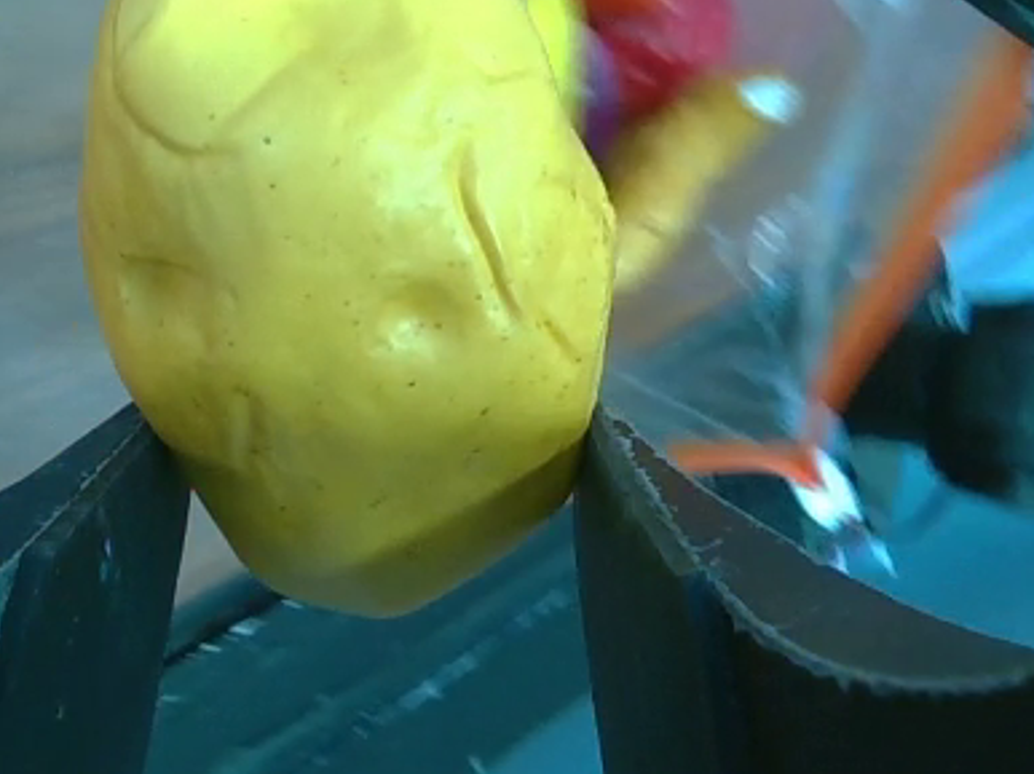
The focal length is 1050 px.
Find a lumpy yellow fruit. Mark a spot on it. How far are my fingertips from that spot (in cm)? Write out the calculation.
Where the fingertips would meet: at (380, 417), depth ~ 14.8 cm
Lumpy yellow fruit: at (346, 250), depth ~ 10.5 cm
Ahead = object depth - fingertip depth = 10.5 - 14.8 = -4.3 cm
Right of the fingertips ~ -0.1 cm
Down from the fingertips ~ -2.4 cm
Straight-line distance = sqrt(ahead**2 + right**2 + down**2) = sqrt((-4.3)**2 + (-0.1)**2 + (-2.4)**2) = 4.9 cm
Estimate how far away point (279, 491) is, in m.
0.120
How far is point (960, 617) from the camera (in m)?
0.615
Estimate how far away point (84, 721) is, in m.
0.097
